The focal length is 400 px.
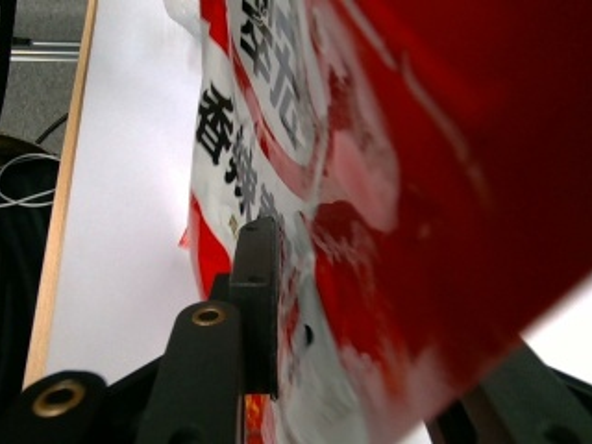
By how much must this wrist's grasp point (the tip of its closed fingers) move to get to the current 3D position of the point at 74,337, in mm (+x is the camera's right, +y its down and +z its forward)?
(-122, 55, 96)

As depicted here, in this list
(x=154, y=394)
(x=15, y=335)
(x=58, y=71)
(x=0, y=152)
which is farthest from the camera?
(x=58, y=71)

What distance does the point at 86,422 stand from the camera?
5.3 centimetres

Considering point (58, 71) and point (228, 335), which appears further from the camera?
point (58, 71)

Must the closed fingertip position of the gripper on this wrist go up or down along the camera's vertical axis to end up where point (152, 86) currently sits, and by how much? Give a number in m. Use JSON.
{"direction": "up", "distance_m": 0.109}

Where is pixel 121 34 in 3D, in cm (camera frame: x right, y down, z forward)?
(-14.3, -15.4, 32.2)

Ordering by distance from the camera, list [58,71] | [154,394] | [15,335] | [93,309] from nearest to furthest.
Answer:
[154,394]
[93,309]
[15,335]
[58,71]

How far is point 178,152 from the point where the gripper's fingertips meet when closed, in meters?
0.190

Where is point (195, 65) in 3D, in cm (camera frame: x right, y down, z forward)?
(-8.0, -12.4, 31.5)

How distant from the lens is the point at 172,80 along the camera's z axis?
0.997ft

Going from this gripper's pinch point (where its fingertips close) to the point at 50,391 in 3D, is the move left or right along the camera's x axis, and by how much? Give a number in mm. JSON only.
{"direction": "left", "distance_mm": 40}

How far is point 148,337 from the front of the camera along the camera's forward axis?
21.3 centimetres

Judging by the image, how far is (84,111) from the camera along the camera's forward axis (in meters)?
0.280

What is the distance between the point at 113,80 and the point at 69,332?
0.620 feet

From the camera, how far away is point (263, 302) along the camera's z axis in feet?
0.268

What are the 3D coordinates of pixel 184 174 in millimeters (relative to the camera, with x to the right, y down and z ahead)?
(-75, -31, 265)

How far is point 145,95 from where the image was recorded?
0.294m

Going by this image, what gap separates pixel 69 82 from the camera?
114.6 centimetres

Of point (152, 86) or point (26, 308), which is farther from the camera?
point (152, 86)

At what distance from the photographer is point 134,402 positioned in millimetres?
63

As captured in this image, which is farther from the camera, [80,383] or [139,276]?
[139,276]

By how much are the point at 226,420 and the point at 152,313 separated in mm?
185

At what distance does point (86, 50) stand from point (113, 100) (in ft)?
0.211

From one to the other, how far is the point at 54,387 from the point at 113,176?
22.2 cm

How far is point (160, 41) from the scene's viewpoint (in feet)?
1.058

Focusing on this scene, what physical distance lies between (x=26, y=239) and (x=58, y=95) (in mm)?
1025
